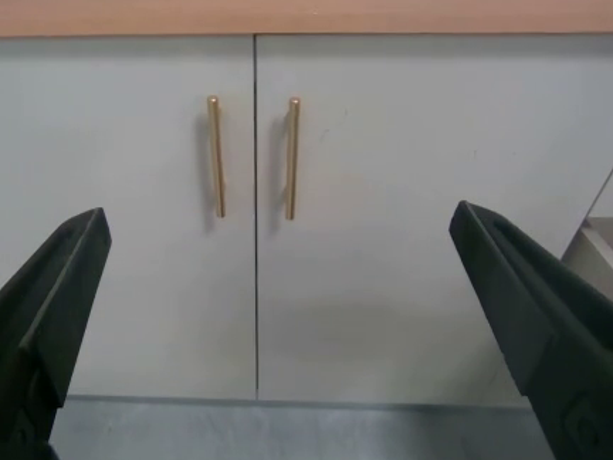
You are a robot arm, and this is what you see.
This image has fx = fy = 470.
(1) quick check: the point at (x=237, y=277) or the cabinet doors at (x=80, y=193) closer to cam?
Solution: The cabinet doors at (x=80, y=193) sits closer.
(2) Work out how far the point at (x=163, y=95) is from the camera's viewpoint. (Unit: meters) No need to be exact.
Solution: Maybe 0.45 meters.
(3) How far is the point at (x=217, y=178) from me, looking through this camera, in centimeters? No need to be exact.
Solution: 48 centimeters or so.
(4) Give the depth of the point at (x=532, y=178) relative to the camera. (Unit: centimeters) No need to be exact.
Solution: Around 55 centimeters.
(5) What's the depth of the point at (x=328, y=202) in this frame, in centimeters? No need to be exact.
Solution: Roughly 55 centimeters from the viewpoint.
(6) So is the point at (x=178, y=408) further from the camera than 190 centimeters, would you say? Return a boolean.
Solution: False
